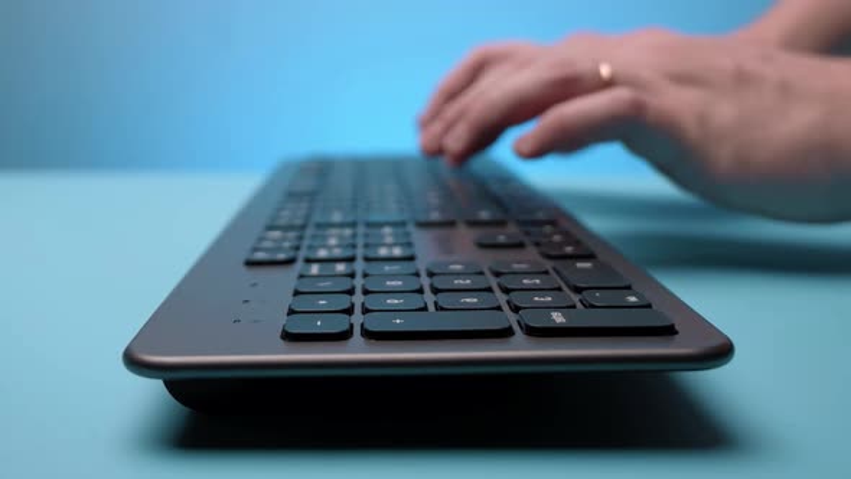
Query: Check if the black keyboard seen at (416, 284) is closer to camera than the spot at (698, 166). Format: JSON
Result: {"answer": true}
Query: Along the viewing direction, how far away is the keyboard key seen at (594, 322) (centimetres)? Format: JSON
Result: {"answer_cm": 30.0}
Query: 100 cm — is the spot at (729, 126) closer than that to the camera? Format: JSON
Result: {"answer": true}
Query: Range to the spot at (417, 355) (centimetres)? Format: JSON
Result: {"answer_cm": 28.7}
